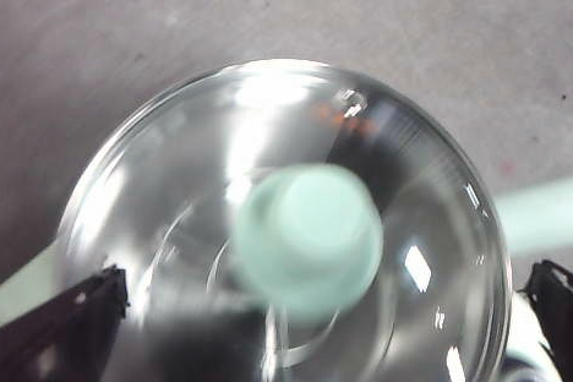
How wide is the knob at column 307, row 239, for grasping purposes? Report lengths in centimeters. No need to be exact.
5 cm
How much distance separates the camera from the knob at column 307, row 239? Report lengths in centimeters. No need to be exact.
16 cm
